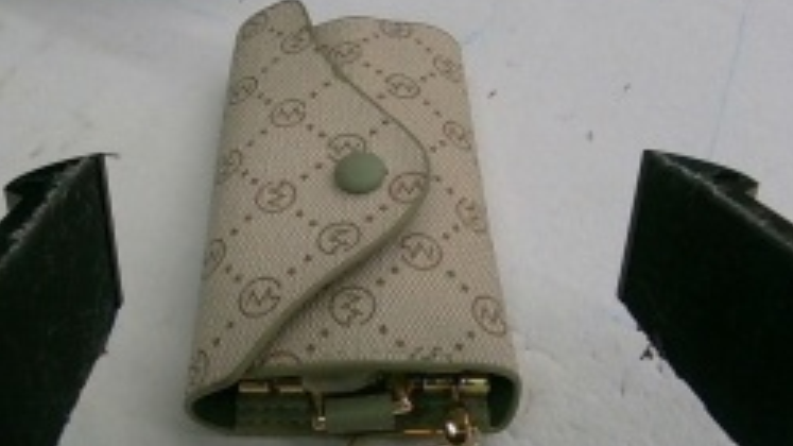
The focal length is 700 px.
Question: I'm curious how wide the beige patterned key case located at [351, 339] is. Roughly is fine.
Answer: The beige patterned key case located at [351, 339]: about 6 cm.

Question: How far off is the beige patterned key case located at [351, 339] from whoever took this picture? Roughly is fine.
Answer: 12 cm or so.

